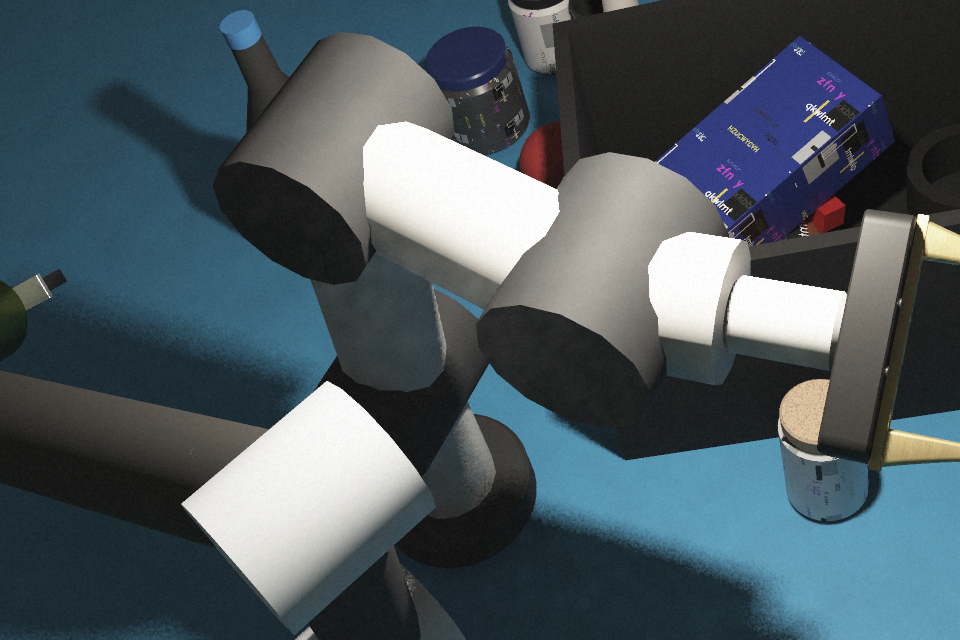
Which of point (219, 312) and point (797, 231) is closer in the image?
point (797, 231)

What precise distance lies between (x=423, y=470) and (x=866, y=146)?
440mm

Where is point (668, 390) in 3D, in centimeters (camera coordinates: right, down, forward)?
(14.5, 5.4, 101.1)

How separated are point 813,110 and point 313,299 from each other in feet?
1.70

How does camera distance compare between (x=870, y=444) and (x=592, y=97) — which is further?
(x=592, y=97)

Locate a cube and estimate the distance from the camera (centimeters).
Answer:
(828, 214), 106.4 centimeters

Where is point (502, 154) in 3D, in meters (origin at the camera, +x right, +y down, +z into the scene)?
(0.023, -0.170, 1.352)

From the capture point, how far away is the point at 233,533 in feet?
1.91

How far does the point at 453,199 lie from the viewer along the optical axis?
2.314 ft

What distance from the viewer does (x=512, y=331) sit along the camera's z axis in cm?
67.7

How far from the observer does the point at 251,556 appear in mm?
579

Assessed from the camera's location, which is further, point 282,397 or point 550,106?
point 550,106

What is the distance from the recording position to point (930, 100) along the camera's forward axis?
116.6cm

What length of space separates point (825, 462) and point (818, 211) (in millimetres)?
233

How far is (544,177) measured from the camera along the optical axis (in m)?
1.24

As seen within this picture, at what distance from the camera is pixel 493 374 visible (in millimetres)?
1175

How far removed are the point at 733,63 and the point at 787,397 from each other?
0.33m

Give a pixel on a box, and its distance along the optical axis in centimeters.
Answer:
(783, 143), 103.2 centimeters

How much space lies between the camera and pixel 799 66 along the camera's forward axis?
1.06 meters
